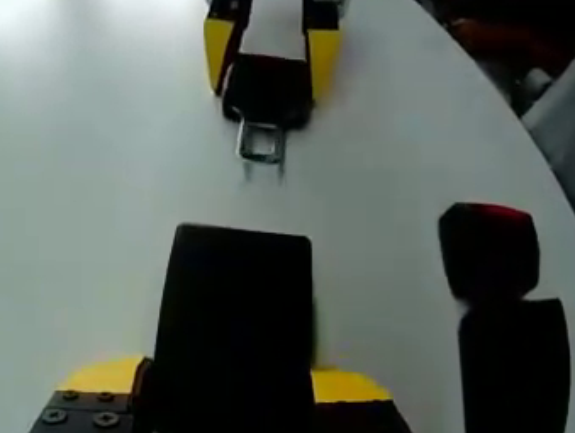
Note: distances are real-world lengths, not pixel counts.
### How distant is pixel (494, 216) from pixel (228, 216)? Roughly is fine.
5 in

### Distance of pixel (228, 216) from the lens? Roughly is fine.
7 in

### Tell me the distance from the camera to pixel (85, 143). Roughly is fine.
7 in

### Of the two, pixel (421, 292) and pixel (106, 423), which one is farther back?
pixel (421, 292)

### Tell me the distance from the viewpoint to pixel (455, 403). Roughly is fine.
5 in

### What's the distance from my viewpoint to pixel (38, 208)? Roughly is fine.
6 in

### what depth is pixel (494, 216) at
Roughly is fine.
6 in

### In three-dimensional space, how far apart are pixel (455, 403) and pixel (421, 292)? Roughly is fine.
2 in

